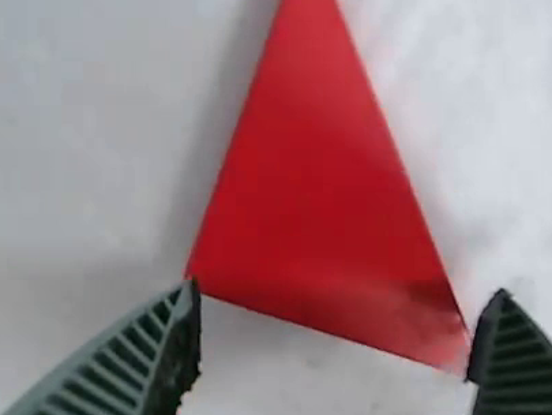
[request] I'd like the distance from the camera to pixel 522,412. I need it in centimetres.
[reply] 9 centimetres
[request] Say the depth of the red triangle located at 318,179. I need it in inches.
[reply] 4 inches
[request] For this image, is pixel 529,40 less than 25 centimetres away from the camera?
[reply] Yep
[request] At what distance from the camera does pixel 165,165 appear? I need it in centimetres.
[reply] 12 centimetres
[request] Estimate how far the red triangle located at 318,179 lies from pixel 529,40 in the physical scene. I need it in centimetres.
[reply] 4 centimetres
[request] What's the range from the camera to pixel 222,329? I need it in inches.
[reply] 5 inches
